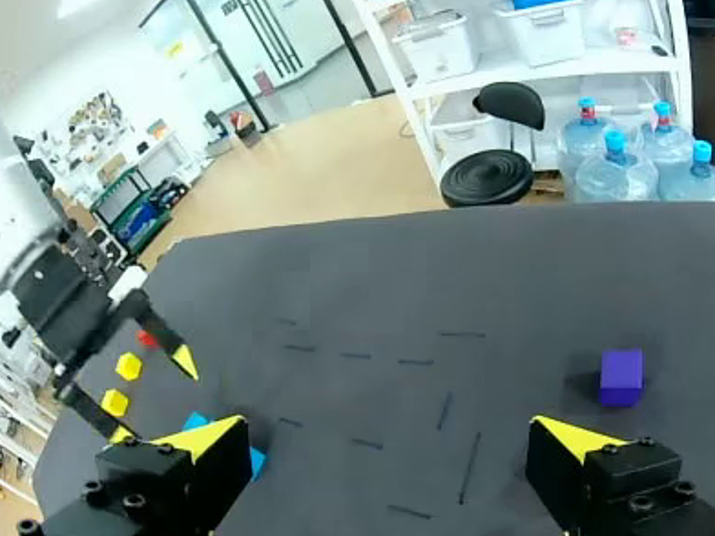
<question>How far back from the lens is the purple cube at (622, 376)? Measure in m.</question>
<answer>0.2 m</answer>
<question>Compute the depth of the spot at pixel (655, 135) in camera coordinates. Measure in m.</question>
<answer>0.8 m</answer>
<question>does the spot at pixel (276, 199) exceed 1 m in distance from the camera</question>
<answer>Yes</answer>
